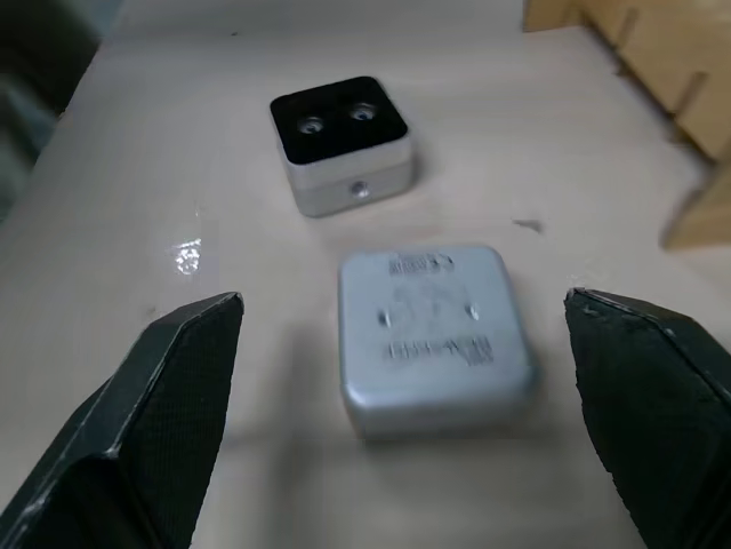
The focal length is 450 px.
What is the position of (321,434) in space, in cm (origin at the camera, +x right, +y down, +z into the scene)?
(-0.9, 3.7, 10.5)

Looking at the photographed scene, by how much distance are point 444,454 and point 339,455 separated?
2.3cm

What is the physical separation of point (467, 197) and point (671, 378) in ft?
0.305

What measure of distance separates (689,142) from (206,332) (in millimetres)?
165

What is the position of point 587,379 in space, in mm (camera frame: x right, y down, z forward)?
(44, 21, 89)

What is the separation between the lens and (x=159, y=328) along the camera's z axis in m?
0.073

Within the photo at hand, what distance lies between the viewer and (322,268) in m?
0.136

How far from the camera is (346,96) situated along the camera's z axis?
15.5 cm

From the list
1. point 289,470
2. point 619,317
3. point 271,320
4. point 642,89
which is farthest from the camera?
point 642,89

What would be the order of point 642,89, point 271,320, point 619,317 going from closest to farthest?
point 619,317 → point 271,320 → point 642,89

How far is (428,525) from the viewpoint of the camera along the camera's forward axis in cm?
9.0

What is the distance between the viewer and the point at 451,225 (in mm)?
142

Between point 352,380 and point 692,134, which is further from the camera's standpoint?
point 692,134

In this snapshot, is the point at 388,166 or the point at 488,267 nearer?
the point at 488,267

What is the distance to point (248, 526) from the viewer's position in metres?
0.094

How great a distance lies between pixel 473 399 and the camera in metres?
0.091

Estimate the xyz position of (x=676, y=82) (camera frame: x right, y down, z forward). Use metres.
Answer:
(0.105, -0.063, 0.150)

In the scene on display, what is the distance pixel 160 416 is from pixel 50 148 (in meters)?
0.175

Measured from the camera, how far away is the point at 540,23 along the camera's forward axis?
0.204m

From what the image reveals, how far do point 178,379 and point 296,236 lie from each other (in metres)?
0.082

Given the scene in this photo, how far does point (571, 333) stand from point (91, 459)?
89 millimetres

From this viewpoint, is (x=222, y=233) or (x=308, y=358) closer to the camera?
(x=308, y=358)

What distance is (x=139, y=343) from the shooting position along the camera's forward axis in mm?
70
